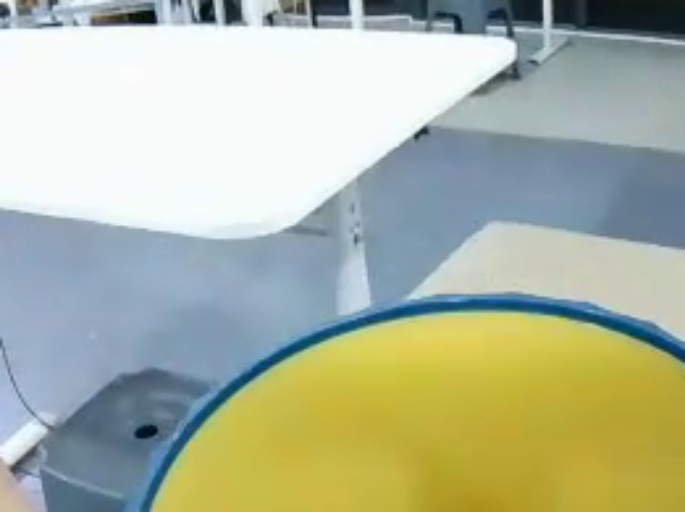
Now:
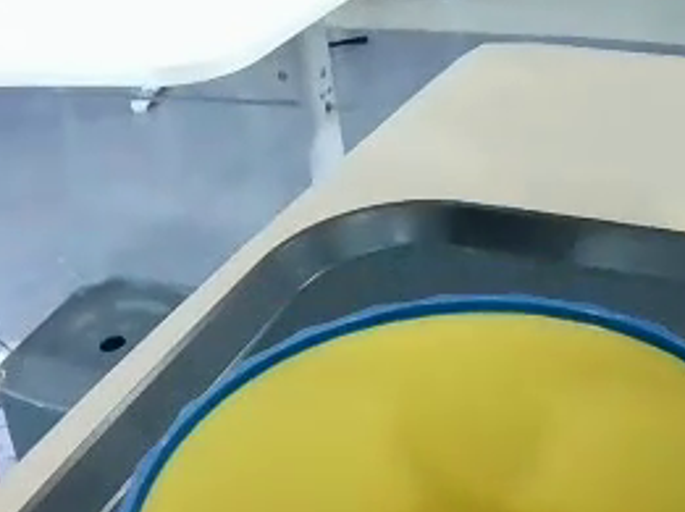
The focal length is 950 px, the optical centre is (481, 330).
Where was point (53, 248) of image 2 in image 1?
[84, 323]
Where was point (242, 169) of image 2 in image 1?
[268, 258]
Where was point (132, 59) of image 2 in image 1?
[192, 207]
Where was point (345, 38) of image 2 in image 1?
hidden
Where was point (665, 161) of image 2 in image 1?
hidden
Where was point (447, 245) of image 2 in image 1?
hidden
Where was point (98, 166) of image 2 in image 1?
[129, 245]
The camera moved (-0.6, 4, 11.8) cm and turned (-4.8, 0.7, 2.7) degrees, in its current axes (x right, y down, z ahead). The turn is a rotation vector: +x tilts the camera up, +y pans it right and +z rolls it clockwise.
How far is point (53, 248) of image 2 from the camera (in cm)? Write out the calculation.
Same point in image 1: (84, 323)
Lens distortion: too large to triangulate
Estimated depth: about 216.5 cm
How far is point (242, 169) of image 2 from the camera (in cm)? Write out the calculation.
Same point in image 1: (268, 258)
Lens distortion: too large to triangulate
Estimated depth: about 243.8 cm
